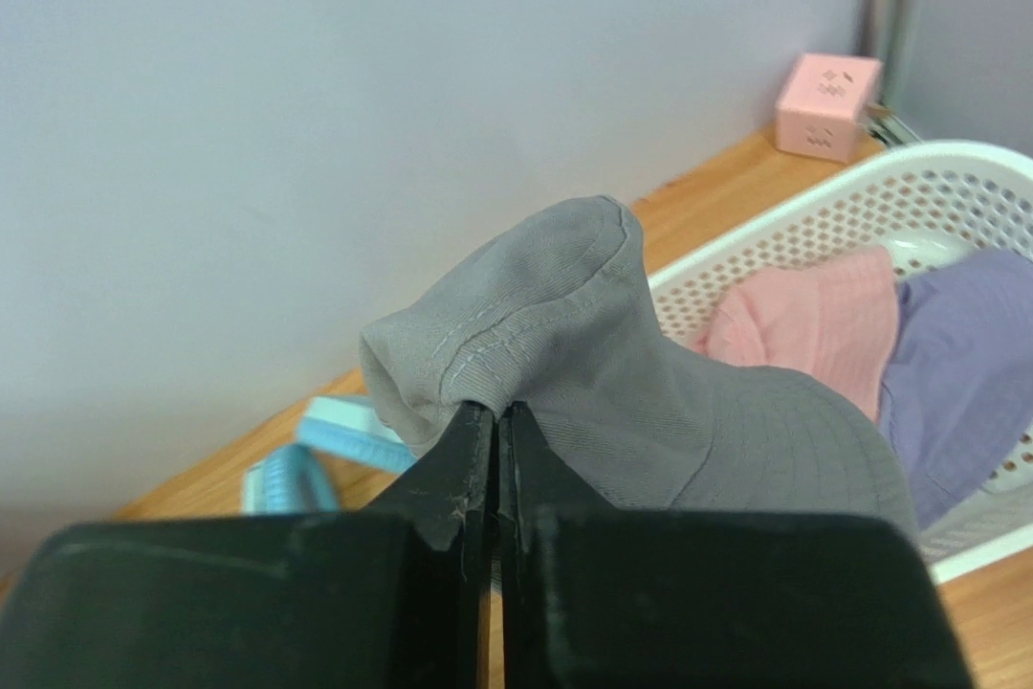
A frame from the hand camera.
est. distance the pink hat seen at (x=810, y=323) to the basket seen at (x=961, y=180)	13 cm
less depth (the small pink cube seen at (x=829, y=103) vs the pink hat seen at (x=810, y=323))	the pink hat
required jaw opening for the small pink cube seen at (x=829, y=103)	7 cm
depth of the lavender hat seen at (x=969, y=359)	39 cm
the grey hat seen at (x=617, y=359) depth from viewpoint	16 cm
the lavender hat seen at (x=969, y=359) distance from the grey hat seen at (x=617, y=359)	35 cm
